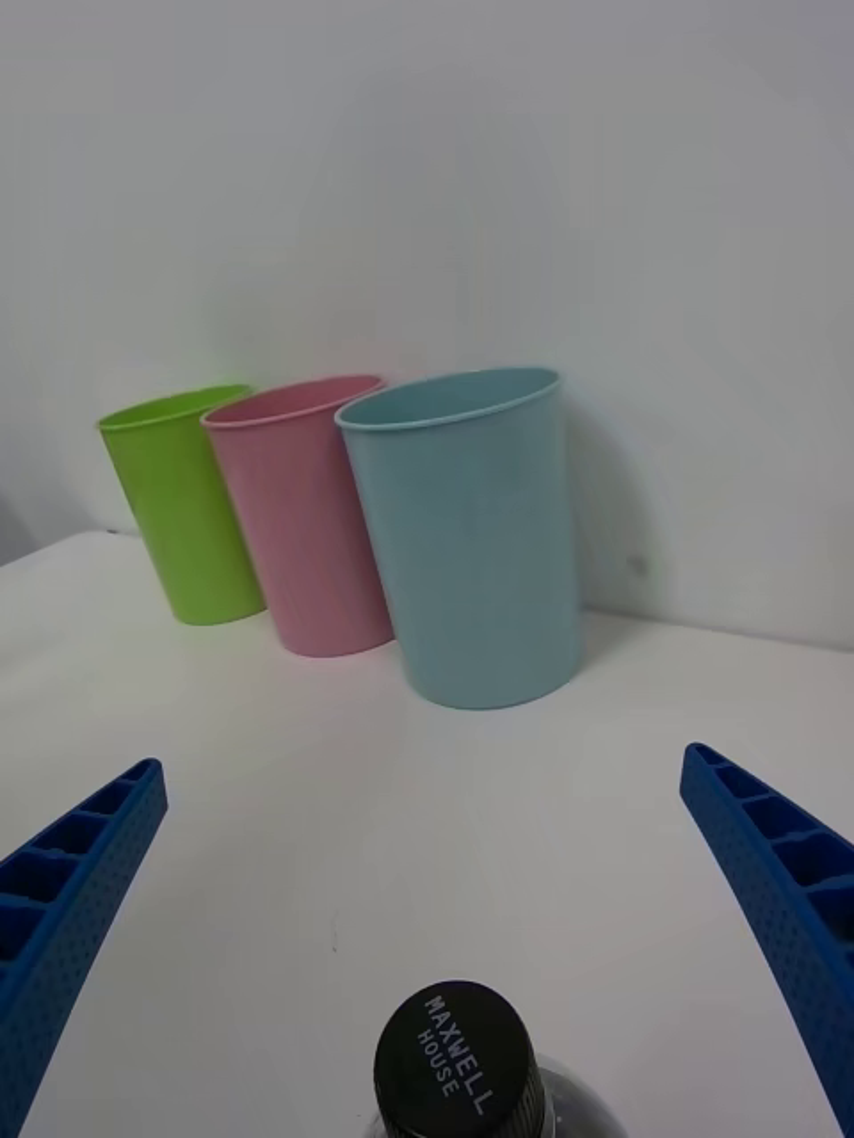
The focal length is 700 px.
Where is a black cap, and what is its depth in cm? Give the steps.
Position in the image: (456, 1062)
Edges: (374, 1059), (536, 1059)
Size in the image = 536 - 374 = 162 px
Physical size ≈ 2.9 cm
Depth = focal length * physical size / size in the image = 700 * 2.9 / 162 = 12.5 cm
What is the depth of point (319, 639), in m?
0.62
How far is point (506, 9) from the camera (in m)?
0.45
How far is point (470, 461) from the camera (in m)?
0.44
